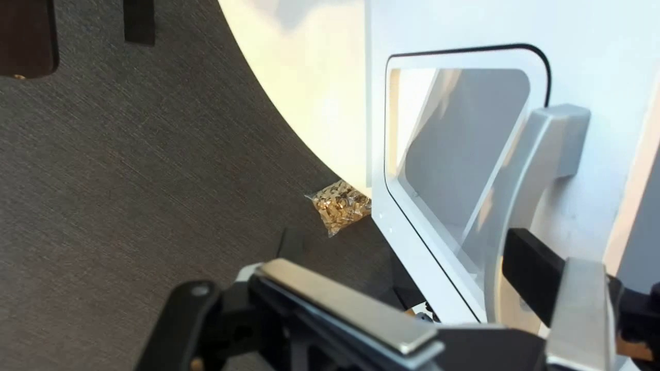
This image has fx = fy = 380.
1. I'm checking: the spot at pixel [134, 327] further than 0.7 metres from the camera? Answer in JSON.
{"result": true}
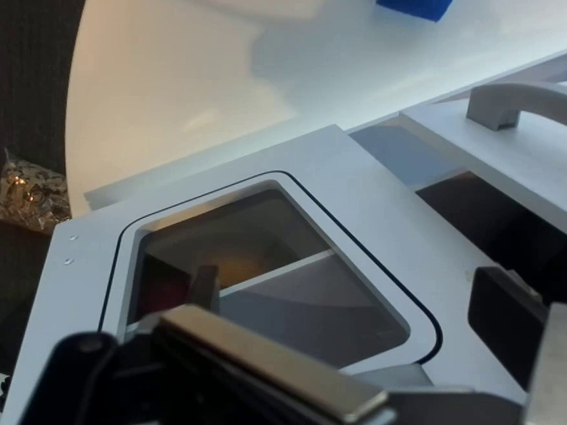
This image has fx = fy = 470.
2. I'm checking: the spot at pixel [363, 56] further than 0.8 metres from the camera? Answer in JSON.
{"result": false}
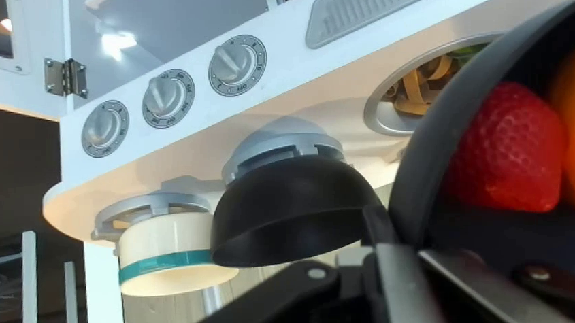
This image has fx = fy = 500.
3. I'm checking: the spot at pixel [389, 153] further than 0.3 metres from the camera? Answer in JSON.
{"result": true}
